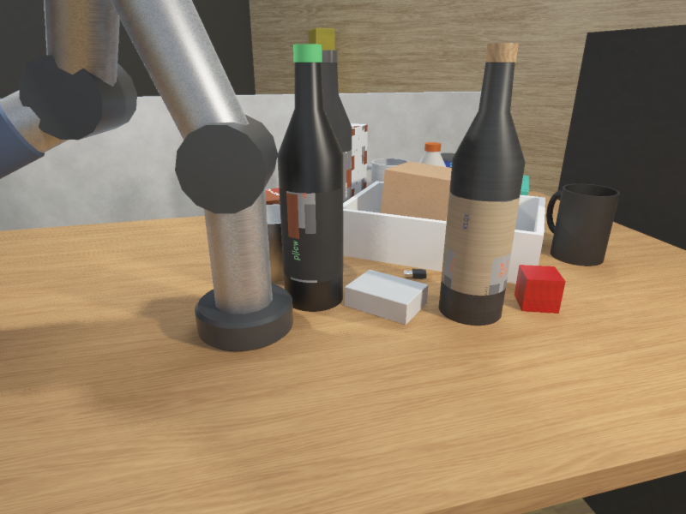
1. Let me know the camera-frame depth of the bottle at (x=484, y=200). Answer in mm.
about 480 millimeters
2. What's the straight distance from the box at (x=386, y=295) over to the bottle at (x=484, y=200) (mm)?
about 157 millimeters
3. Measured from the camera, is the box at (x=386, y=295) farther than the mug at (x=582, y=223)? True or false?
false
